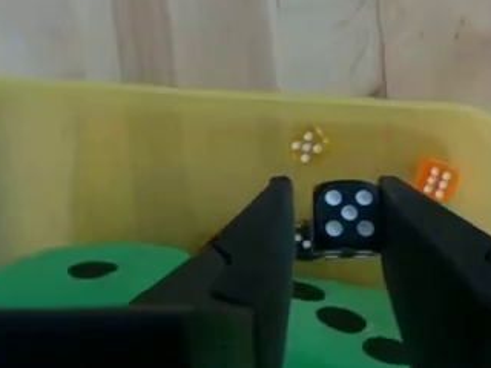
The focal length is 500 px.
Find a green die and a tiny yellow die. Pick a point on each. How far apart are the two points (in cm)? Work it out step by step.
Green die: at (117, 285), depth: about 17.3 cm
Tiny yellow die: at (309, 144), depth: about 21.1 cm
Gap across the image: about 8.2 cm
Depth gap = 21.1 - 17.3 = 3.8 cm
Total distance = sqrt(gap across the image^2 + depth gap^2) = sqrt(8.2^2 + 3.8^2) = 9.0 cm
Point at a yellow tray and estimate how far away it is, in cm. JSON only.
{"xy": [117, 169], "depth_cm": 22.5}
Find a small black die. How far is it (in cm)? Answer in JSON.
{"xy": [346, 216], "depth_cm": 10.1}
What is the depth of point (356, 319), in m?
0.171
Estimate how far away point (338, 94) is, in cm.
20.9
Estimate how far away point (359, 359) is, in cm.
14.8
